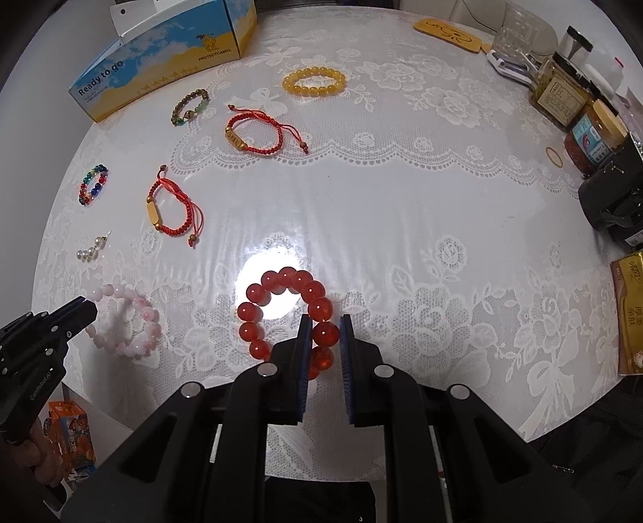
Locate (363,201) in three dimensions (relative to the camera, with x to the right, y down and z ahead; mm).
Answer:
(28, -46, 186)

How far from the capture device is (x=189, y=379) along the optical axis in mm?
153

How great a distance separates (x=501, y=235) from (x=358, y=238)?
5.01 inches

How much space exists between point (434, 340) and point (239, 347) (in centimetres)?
13.6

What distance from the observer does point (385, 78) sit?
23.4cm

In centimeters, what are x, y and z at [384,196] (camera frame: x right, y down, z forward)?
(4.5, -5.1, 18.7)

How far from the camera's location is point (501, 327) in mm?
154

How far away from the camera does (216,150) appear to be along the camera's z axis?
0.209m

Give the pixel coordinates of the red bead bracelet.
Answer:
(257, 300)

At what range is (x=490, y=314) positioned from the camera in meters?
0.157

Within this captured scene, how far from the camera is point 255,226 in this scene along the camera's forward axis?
184 millimetres

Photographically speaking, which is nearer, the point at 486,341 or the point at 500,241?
the point at 486,341

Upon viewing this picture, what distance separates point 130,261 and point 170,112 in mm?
211

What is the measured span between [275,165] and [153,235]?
13.0 centimetres

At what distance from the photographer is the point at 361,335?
15.9 cm

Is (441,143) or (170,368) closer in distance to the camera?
(170,368)

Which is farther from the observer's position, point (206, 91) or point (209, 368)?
point (206, 91)

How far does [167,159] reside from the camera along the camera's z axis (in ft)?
0.696
